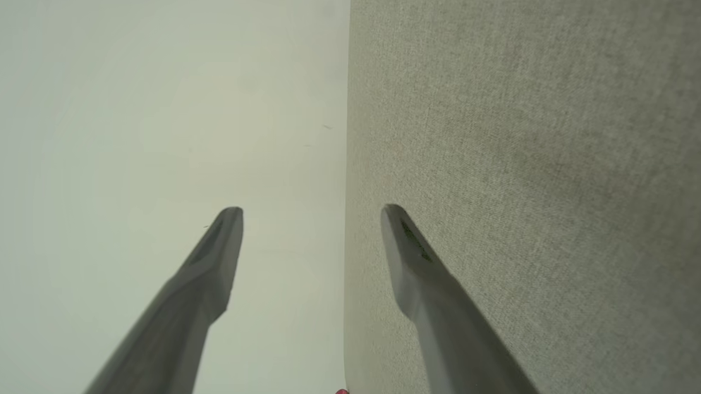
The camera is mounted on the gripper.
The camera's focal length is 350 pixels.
<question>In terms of distance from the camera, does the spot at (482, 160) exceed the spot at (289, 21)? Format: JSON</question>
<answer>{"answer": false}</answer>
<question>Determine whether the spot at (89, 20) is located at a distance greater than 70 centimeters from the camera. Format: JSON</question>
<answer>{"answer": false}</answer>
<question>Determine whether the spot at (99, 339) or the spot at (619, 56) is closer to the camera. Format: JSON</question>
<answer>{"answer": "spot at (619, 56)"}</answer>
<question>Looking at this photo, what's the depth of the spot at (315, 276)? Report lengths in cm. Format: JSON</question>
<answer>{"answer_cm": 77.9}</answer>
<question>Compute the depth of the spot at (477, 139) in camera coordinates. Report lengths in cm. Format: JSON</question>
<answer>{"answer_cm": 17.0}</answer>
<question>I want to know how far the spot at (477, 139) is from the spot at (482, 160). Report lengths in cm. Format: JSON</question>
<answer>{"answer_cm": 1.0}</answer>
